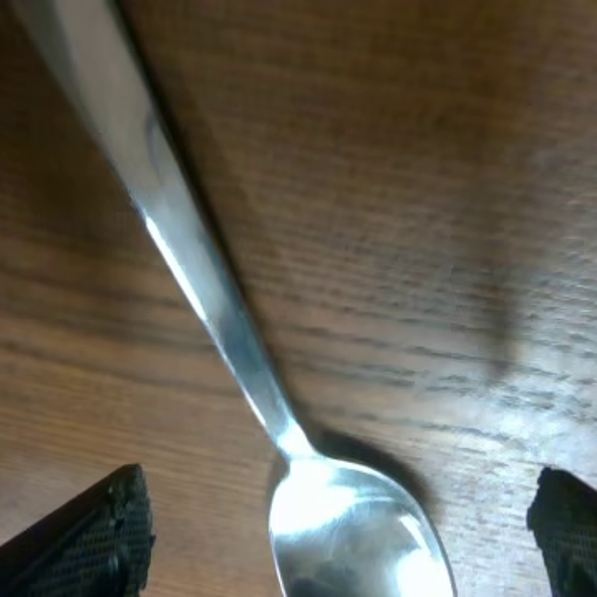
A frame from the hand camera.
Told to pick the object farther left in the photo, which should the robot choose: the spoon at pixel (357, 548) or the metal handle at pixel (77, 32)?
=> the metal handle
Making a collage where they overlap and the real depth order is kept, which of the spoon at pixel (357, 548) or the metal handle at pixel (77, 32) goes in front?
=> the metal handle
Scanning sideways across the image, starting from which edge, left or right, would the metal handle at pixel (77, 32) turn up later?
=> right
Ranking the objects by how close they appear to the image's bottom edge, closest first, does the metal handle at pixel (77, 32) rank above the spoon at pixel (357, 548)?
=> no
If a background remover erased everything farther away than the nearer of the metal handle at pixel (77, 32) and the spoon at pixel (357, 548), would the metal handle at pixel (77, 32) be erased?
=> no
